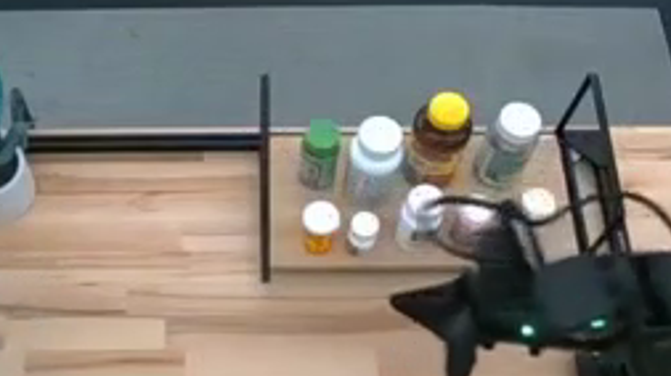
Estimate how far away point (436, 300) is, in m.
0.797
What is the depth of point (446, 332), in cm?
72.1
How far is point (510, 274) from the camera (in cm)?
72.1
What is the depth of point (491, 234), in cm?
75.6
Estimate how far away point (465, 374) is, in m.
0.730
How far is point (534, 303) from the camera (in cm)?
74.4
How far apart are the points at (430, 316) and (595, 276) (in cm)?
17.8
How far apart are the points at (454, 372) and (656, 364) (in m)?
0.306
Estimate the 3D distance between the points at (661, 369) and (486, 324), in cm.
26.0
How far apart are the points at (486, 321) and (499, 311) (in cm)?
1.6
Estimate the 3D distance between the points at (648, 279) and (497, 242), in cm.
12.9
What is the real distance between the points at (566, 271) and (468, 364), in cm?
11.5
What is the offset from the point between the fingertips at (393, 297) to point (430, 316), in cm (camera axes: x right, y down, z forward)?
3.1, 1.7, -2.9
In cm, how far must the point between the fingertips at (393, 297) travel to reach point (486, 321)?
10.2
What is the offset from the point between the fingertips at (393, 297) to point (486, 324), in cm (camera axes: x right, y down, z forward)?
7.3, 2.2, -6.8
